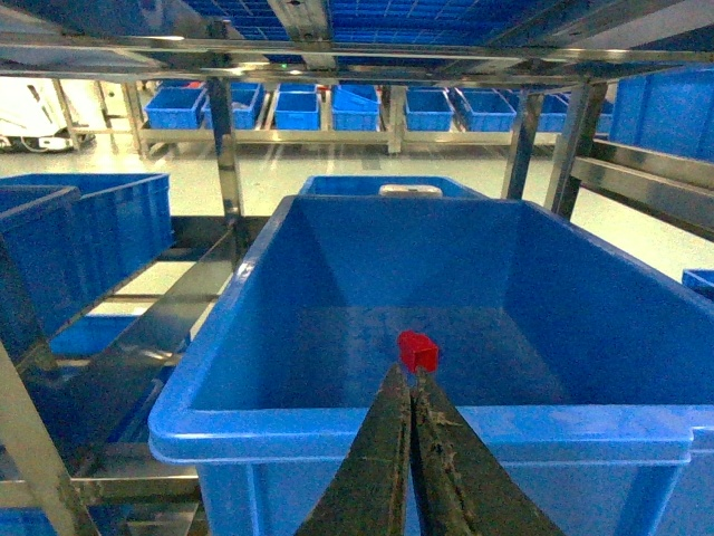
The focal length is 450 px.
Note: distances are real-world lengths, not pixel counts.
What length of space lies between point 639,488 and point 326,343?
41.7cm

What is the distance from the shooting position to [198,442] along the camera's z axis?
0.607ft

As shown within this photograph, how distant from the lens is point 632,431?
0.19m

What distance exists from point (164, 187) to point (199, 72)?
1.191 ft

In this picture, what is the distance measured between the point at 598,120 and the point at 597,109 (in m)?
0.04

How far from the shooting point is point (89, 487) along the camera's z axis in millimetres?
377

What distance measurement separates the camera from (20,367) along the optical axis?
0.33 metres

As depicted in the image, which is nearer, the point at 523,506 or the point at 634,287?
the point at 523,506

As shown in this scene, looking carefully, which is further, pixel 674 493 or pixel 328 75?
pixel 328 75

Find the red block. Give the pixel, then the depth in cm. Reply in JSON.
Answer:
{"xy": [418, 351], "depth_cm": 52.1}

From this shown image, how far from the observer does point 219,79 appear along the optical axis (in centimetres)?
87.0

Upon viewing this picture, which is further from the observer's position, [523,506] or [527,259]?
[527,259]

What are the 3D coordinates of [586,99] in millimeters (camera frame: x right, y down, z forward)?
(436, -354, 881)

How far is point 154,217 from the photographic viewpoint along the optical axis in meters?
0.94

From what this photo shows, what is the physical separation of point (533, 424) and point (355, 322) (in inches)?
17.82

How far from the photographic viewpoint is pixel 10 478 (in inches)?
14.77

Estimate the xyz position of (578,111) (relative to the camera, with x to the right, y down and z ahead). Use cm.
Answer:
(43.0, -33.9, 90.2)

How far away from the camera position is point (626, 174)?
779 mm
